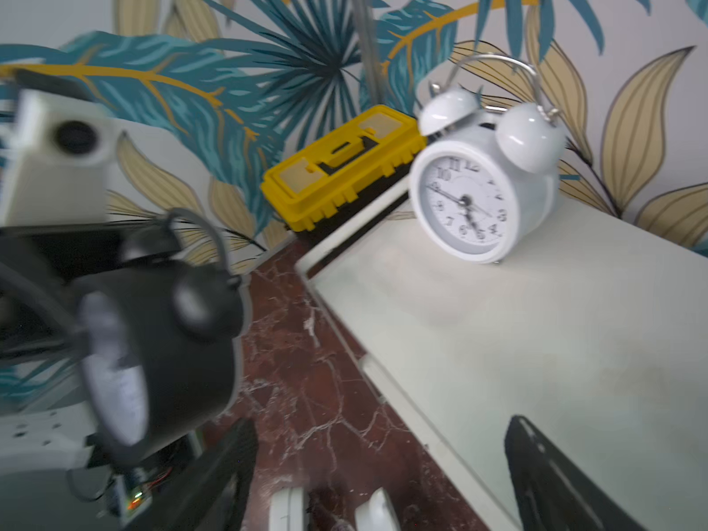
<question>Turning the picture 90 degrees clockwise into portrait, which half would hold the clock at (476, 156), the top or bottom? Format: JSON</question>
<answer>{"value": "bottom"}</answer>
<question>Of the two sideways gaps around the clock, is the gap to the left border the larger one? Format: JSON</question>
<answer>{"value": "yes"}</answer>
